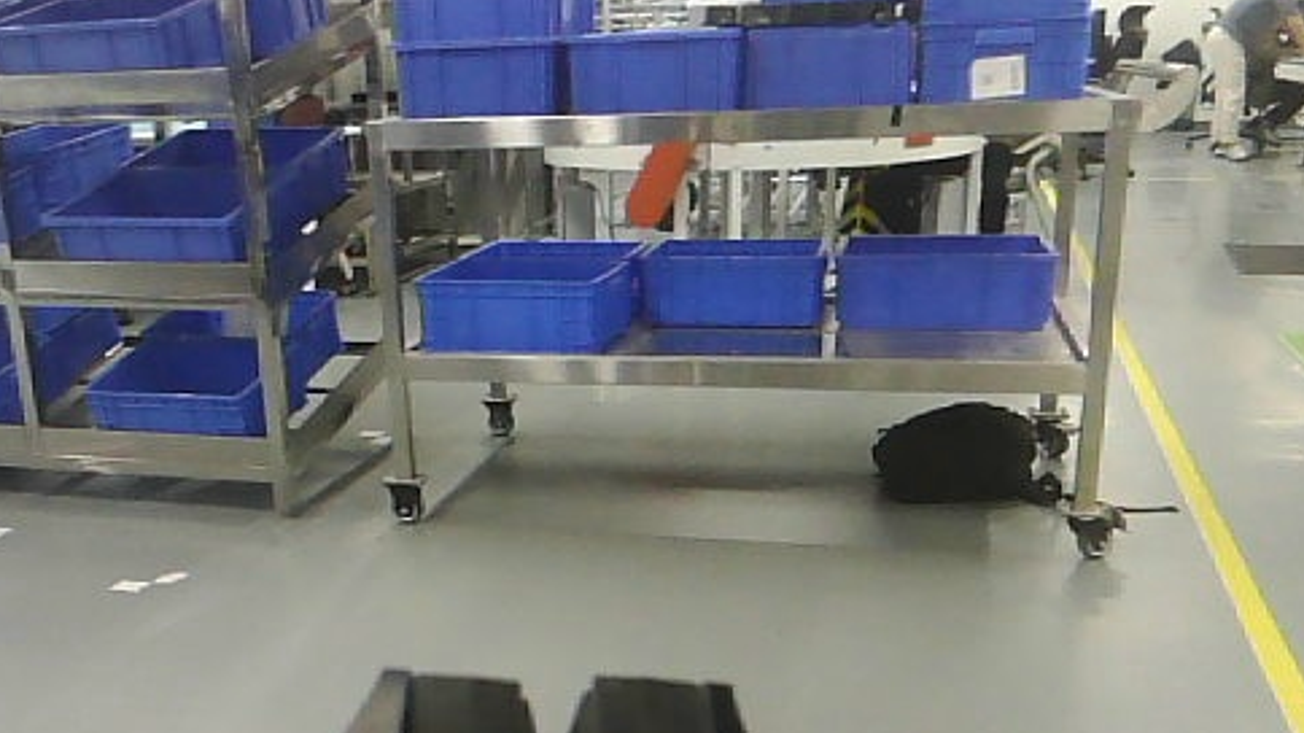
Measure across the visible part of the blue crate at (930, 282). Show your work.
Physical size ≈ 43.0 cm
Endpoints: (839, 282), (1052, 282)
Size in the image = 1052 - 839 = 213 px
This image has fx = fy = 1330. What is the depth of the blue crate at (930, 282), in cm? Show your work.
Depth = focal length · physical size / size in the image = 1330 · 43.0 / 213 = 268.5 cm
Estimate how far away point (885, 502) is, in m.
2.903
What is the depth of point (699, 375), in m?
2.661
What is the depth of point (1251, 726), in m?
1.952
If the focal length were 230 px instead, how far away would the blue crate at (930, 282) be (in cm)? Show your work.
Depth = focal length · physical size / size in the image = 230 · 43.0 / 213 = 46.4 cm
